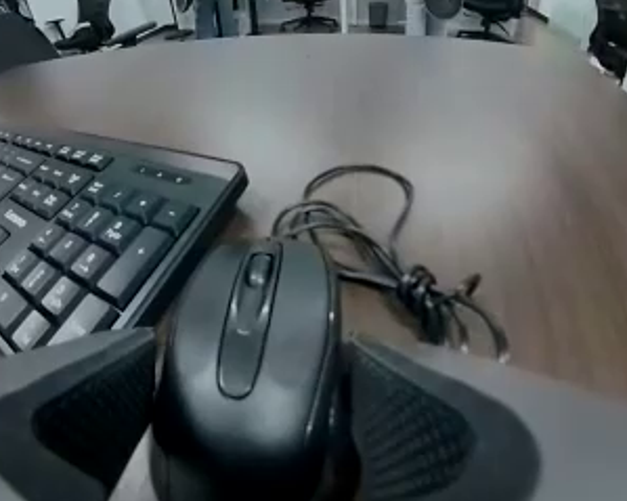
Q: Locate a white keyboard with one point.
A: I can't tell, because I don't see any white keyboard.
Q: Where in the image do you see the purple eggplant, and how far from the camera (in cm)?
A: I can't tell, because I don't see any purple eggplant.
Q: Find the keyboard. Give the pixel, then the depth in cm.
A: (59, 221), 14.3 cm
